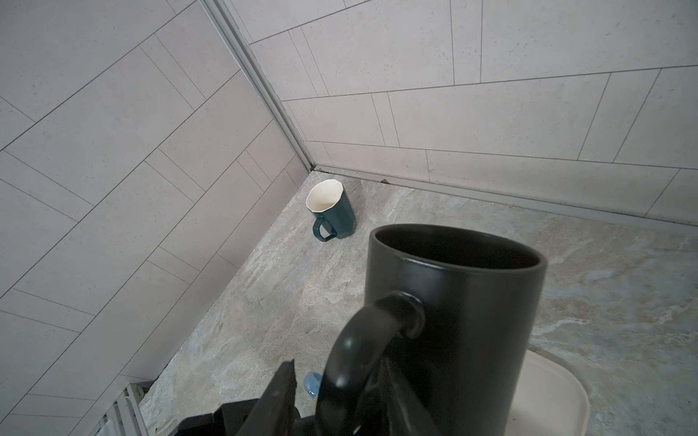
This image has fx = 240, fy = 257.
Imagine showing someone this image flipped left-to-right; which object would they see farther left, the black mug at 447,314 or the teal mug at 335,208?
A. the teal mug
B. the black mug
Answer: B
If you stood opposite the camera facing the lens, which side is the beige tray at 551,409 on, right or left?
A. right
B. left
Answer: B
In a nearest-first ordering of the black mug at 447,314 and the teal mug at 335,208 by distance from the camera, would placing the teal mug at 335,208 second be wrong or correct?
A. correct
B. wrong
Answer: A
Would the left-right distance between the black mug at 447,314 and the teal mug at 335,208 start shrinking if the black mug at 447,314 rolled toward the left of the picture?
A. yes
B. no
Answer: A
With depth measured from the camera, does `depth(the teal mug at 335,208) < depth(the black mug at 447,314)` hold?
A. no
B. yes
Answer: A
